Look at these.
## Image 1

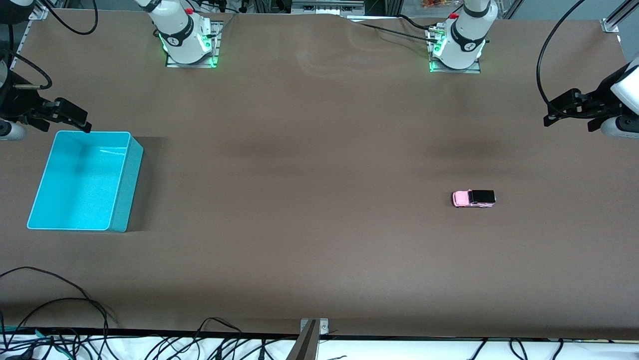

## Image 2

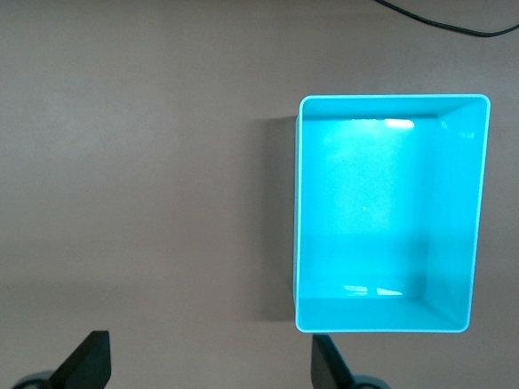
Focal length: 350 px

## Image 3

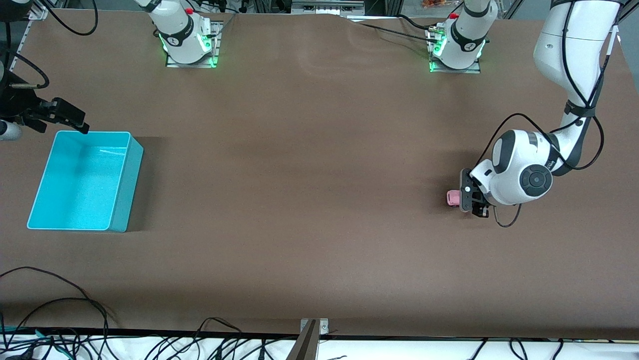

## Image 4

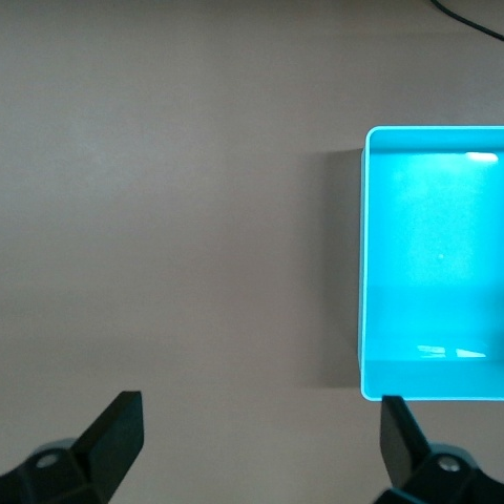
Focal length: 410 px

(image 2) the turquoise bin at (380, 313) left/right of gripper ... right
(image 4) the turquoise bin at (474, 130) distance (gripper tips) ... 39.5 cm
